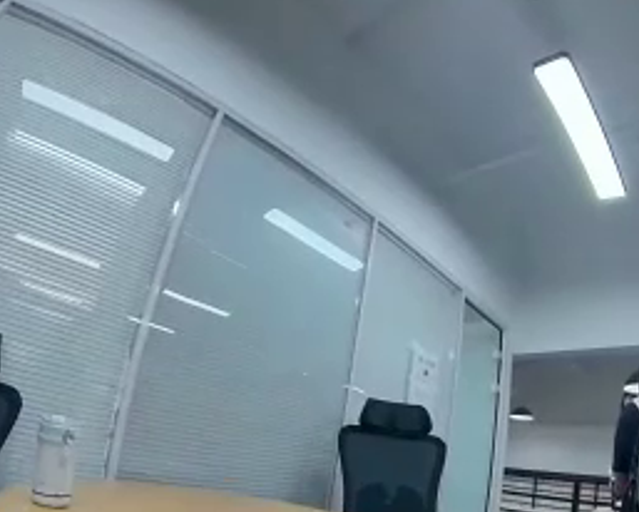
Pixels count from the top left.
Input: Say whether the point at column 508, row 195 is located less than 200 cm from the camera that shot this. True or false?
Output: False.
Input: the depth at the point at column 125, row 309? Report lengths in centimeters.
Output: 131.7 cm.
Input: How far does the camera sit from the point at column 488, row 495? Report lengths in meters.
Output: 2.557 m.
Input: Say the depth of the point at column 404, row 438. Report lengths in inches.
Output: 60.2 in.
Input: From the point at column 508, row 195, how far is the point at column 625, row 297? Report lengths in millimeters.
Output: 1415 mm.
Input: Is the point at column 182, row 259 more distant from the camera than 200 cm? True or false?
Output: False.
